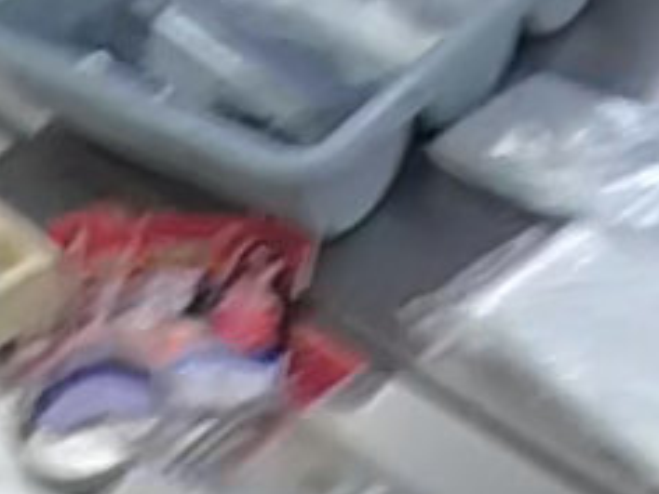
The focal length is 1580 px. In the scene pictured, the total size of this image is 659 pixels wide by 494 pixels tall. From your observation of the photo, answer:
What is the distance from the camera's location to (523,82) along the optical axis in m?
0.98

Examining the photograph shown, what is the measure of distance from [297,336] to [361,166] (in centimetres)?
10.0

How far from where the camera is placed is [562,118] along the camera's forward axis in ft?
3.15

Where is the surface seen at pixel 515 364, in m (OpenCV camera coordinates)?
(0.096, 0.061, 0.815)

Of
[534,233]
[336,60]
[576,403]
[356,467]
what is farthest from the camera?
[336,60]

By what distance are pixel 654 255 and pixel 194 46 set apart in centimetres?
31.3

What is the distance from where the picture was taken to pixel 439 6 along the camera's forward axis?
1020 millimetres

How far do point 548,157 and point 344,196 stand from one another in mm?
132

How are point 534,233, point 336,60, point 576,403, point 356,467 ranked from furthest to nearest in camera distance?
point 336,60 > point 534,233 > point 576,403 > point 356,467

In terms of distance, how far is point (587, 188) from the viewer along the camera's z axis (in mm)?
896

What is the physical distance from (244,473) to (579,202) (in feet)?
0.88

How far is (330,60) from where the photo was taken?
0.98m

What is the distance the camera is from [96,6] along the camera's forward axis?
1.08 metres

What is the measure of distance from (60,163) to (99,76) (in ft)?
0.26

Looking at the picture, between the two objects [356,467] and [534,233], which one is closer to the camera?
[356,467]

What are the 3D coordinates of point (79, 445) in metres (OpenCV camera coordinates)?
(-0.127, 0.101, 0.812)

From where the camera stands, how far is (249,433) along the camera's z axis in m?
0.78

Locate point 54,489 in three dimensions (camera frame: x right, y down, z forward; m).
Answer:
(-0.137, 0.121, 0.796)

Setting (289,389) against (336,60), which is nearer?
(289,389)

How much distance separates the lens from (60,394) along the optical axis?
83.5cm

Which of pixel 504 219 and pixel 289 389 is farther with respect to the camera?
pixel 504 219

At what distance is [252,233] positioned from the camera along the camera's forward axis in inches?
36.01
